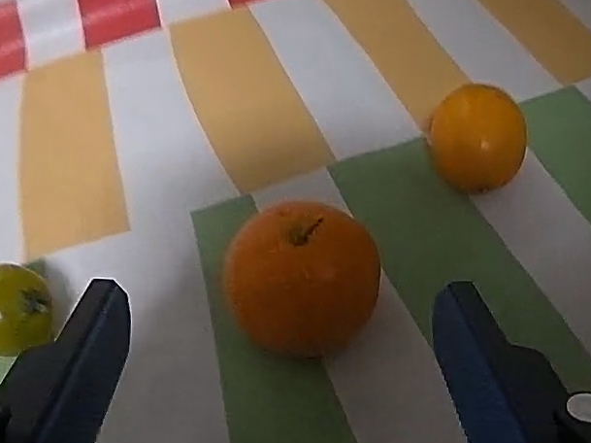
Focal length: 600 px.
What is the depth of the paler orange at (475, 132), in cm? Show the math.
Physical size ≈ 3.4 cm
Endpoints: (462, 85), (492, 190)
Size in pixels = √((492 - 462)² + (190 - 85)²) = 109 px
Distance = focal length · physical size / size in pixels = 600 · 3.4 / 109 = 18.7 cm
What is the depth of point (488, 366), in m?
0.085
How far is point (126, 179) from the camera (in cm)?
20.4
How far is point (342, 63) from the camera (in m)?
0.237
